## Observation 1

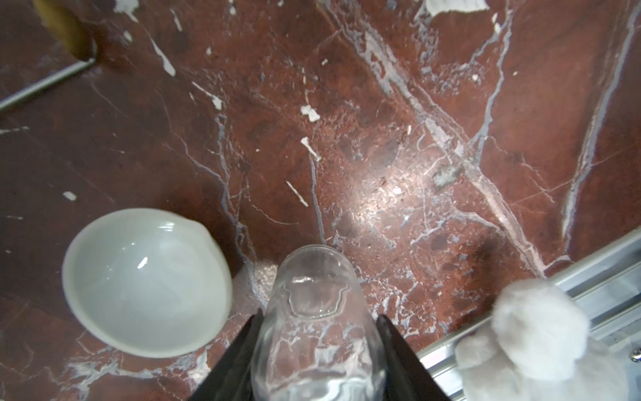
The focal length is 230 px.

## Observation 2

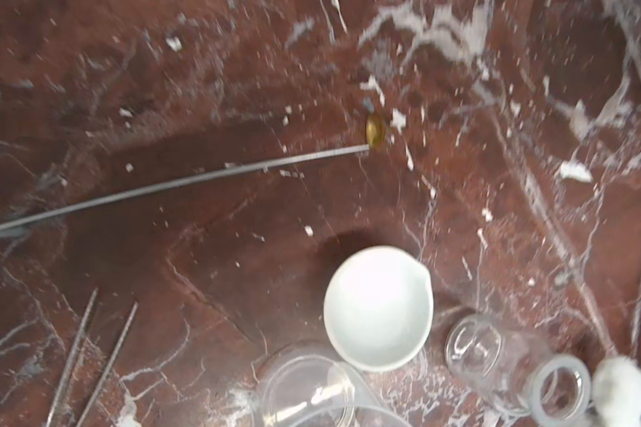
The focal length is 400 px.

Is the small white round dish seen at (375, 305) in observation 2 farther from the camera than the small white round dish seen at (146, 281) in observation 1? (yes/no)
Yes
